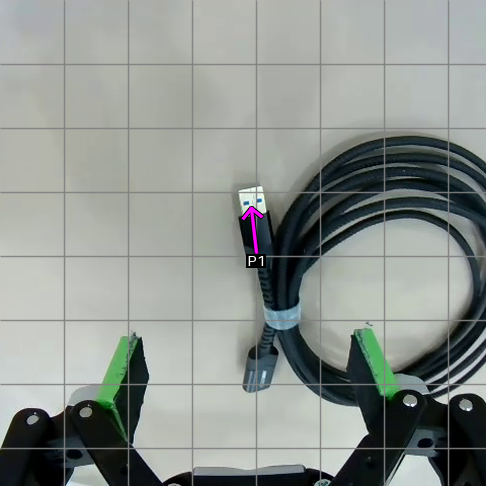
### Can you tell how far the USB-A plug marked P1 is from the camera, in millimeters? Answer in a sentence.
The distance from the camera to the USB-A plug marked P1 is 164 mm.

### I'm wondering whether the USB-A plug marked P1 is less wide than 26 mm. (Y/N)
Y

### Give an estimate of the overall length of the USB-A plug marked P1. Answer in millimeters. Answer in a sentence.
Taking its longest dimension, the USB-A plug marked P1 measures about 38 mm.

